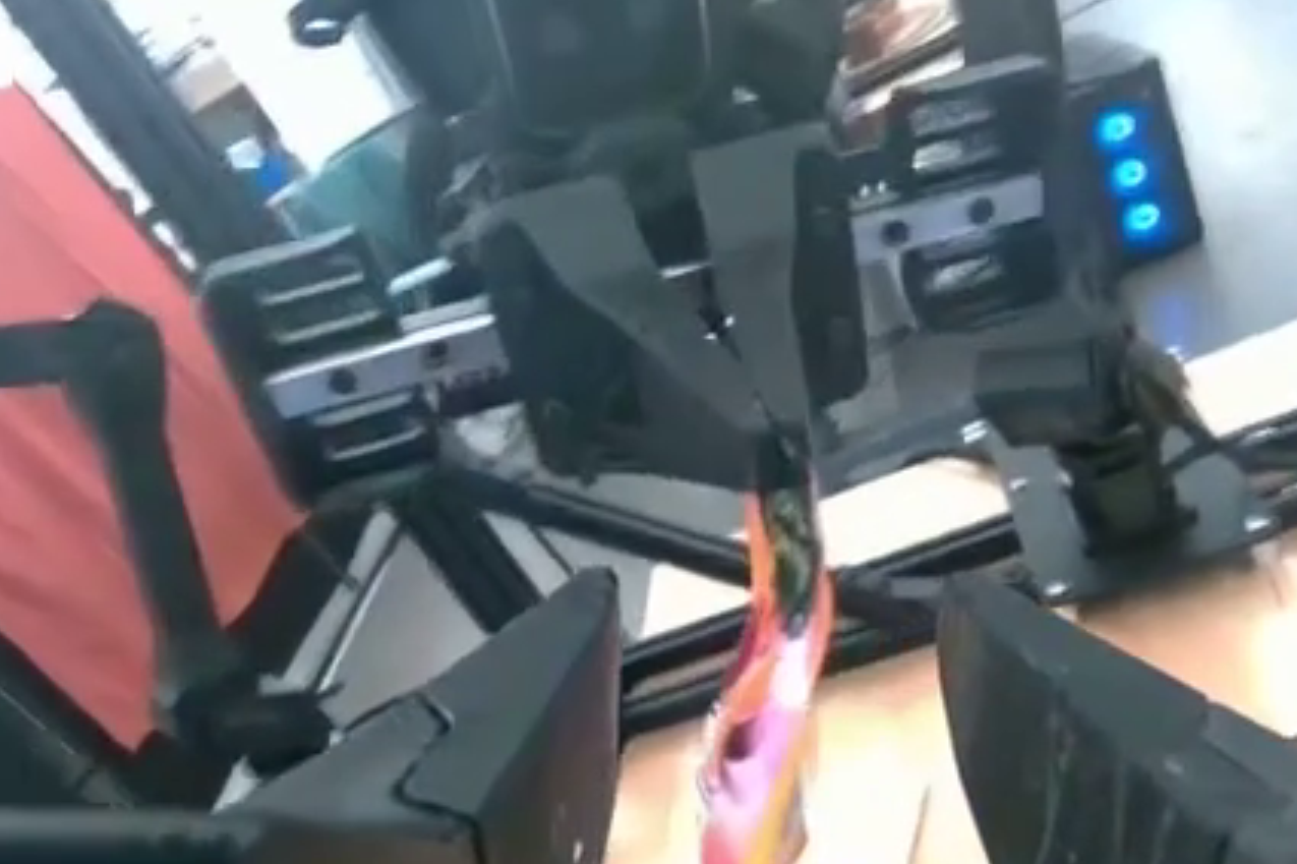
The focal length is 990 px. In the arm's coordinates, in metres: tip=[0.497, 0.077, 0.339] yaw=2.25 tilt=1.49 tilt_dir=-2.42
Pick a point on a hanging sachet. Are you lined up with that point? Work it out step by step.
Hanging sachet: at (752, 725)
Spot straight below the gripper: below the image
Offset right in the image ~ -0.018 m
Offset up in the image ~ 0.026 m
Image right, in the arm's axes = (cos(yaw), sin(yaw)) = (cos(2.25), sin(2.25)) = (-0.628, 0.778)
Image up, in the arm's axes = (-sin(yaw), cos(yaw)) = (-0.778, -0.628)
Move = offset right * image right + offset up * image up = -0.018 * (-0.628, 0.778) + 0.026 * (-0.778, -0.628) = (-0.009, -0.030) m
New position = tip + move = (0.497, 0.077) + (-0.009, -0.030) = (0.488, 0.047) m
Length of the move = sqrt((-0.009)**2 + (-0.030)**2) = 0.031 m
Lined up (within 0.02 m)? 0.031 >= 0.02, so no
